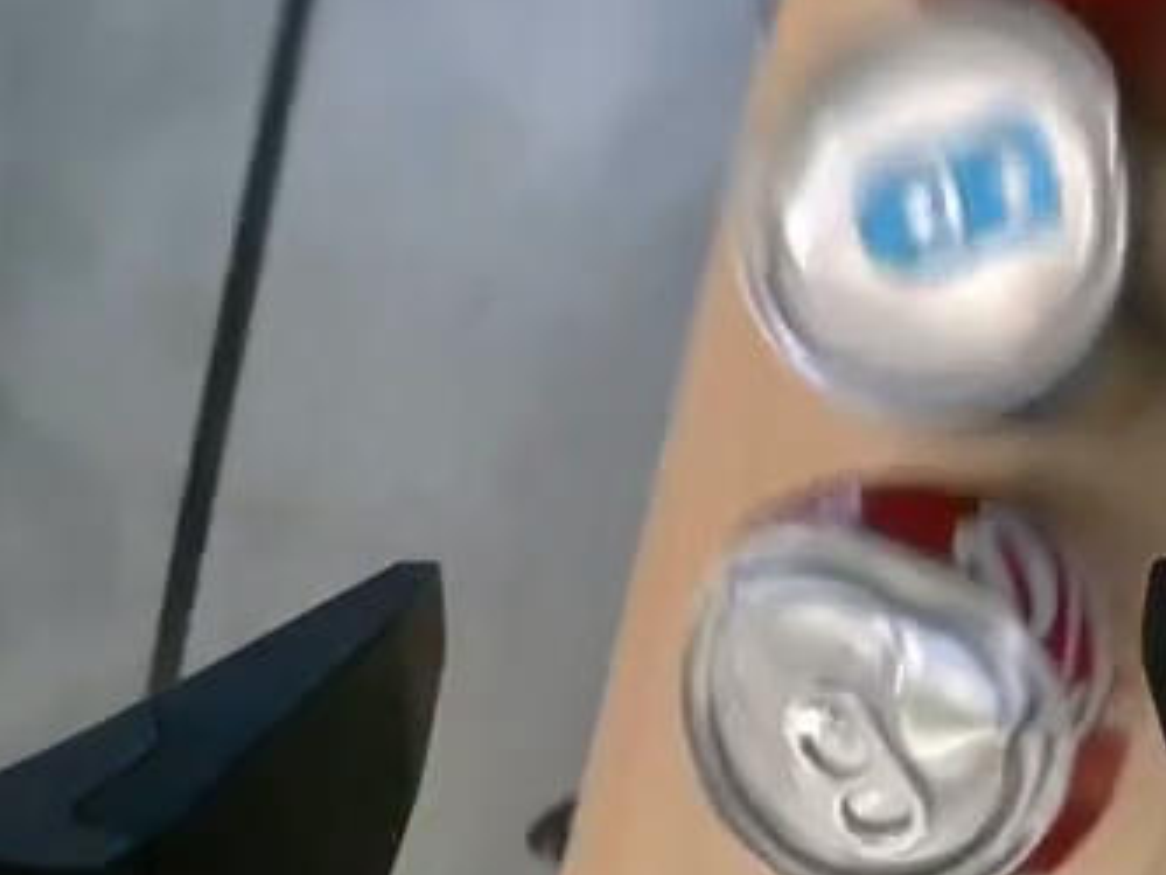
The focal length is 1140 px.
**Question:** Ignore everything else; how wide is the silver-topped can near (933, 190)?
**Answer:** 2 in

